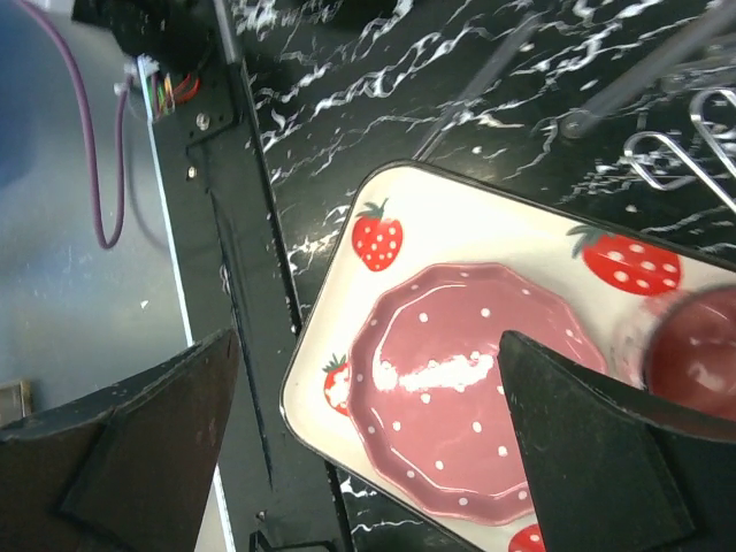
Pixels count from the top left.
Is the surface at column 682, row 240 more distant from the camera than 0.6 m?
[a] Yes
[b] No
b
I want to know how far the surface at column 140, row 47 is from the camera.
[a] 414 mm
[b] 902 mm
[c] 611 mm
a
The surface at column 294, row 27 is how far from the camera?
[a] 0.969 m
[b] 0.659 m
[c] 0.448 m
c
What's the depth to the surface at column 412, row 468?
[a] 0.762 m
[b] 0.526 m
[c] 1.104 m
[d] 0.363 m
d
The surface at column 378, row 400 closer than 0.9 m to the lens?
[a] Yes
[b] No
a
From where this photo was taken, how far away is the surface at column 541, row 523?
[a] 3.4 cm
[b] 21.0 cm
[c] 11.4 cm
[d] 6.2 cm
c
